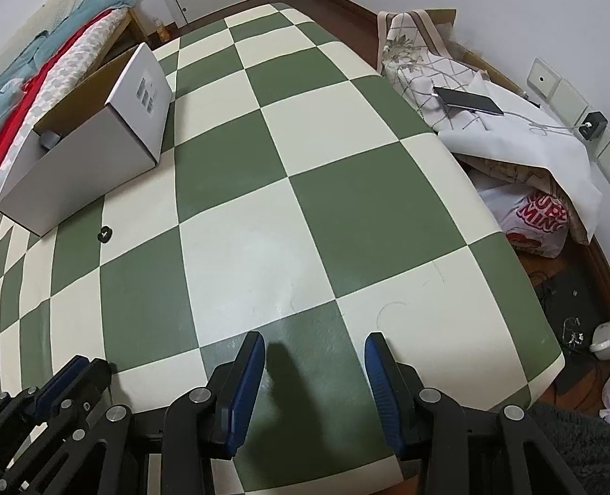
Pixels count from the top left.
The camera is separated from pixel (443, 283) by 13.1 centimetres.
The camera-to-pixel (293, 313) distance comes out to 13.9 centimetres.
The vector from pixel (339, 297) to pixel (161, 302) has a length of 10.3 centimetres.
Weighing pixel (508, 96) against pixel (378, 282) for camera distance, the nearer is pixel (378, 282).
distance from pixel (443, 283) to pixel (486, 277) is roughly 2.5 centimetres
